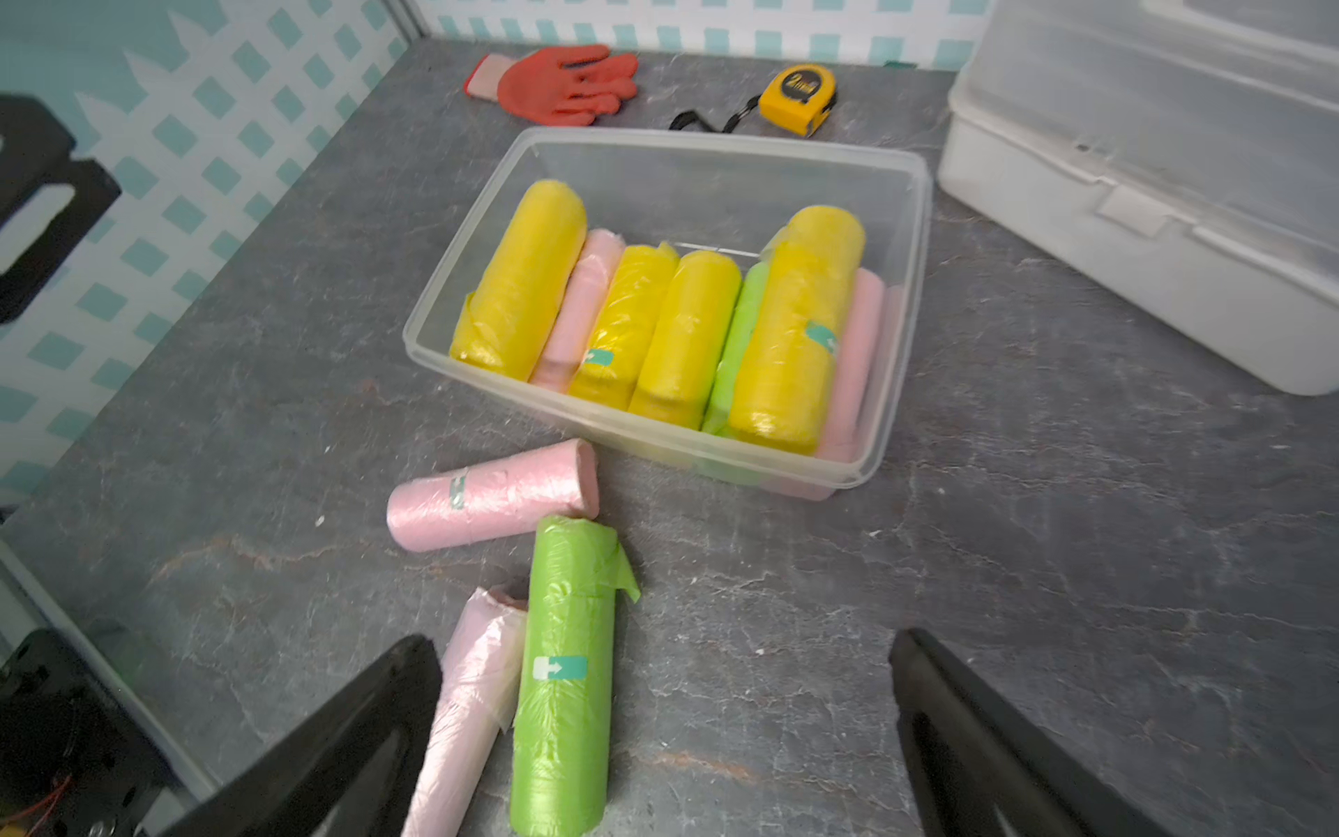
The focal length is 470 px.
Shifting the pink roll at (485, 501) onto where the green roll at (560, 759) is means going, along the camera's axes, 6.2 cm to the right, 10.9 cm down and 6.5 cm back.
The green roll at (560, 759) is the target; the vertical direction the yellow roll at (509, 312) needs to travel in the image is down.
